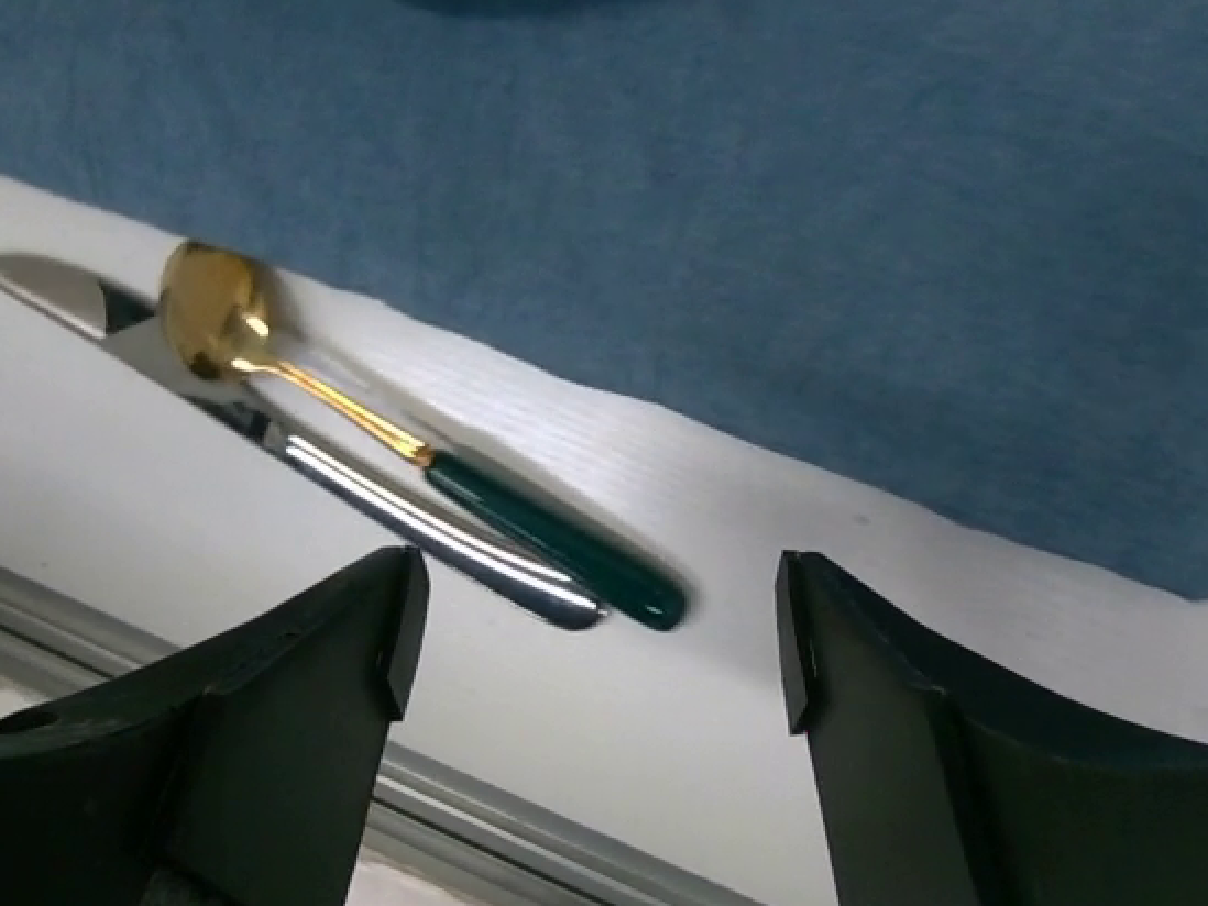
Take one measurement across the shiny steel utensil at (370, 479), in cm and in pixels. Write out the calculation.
Actual span ≈ 21.8 cm
Edge pixels: (4, 253), (597, 620)
Span in pixels = √((597 − 4)² + (620 − 253)²) = 697 px
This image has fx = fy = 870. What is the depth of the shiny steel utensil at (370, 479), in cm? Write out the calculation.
Distance = focal length × actual span ÷ span in pixels = 870 × 21.8 ÷ 697 = 27.2 cm
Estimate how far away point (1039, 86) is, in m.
0.180
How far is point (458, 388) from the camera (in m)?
0.243
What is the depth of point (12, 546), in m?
0.309
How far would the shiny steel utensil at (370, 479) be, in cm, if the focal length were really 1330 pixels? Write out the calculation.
Distance = focal length × actual span ÷ span in pixels = 1330 × 21.8 ÷ 697 = 41.6 cm
